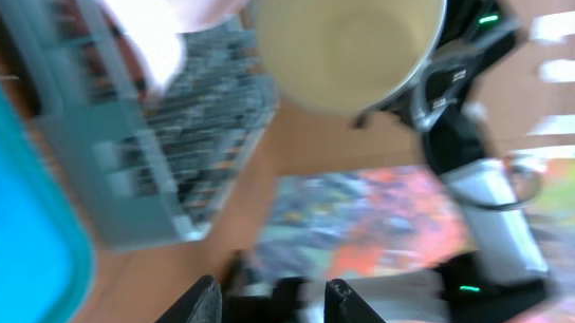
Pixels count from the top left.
| point [563, 35] depth estimate | 0.811 m |
| depth to point [327, 236] | 1.088 m |
| point [541, 109] depth from viewpoint | 0.905 m |
| camera depth of point [552, 200] | 0.941 m |
| depth reading for point [562, 215] | 0.919 m |
| distance camera to point [341, 31] | 0.260 m |
| viewer distance to point [402, 258] | 0.996 m |
